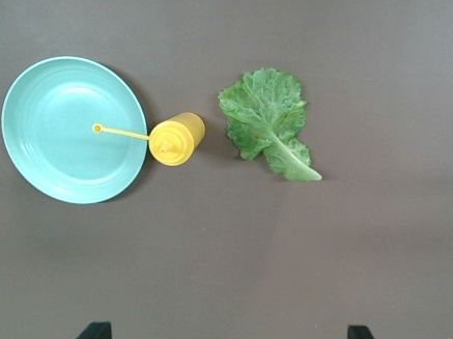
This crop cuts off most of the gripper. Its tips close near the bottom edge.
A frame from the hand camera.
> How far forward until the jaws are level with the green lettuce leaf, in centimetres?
The green lettuce leaf lies ahead of the gripper tips, along the gripper axis, by 39.0 cm.
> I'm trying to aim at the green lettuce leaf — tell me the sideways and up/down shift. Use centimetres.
The planar move that aligns the end effector with the green lettuce leaf is 1.9 cm right and 12.5 cm up.
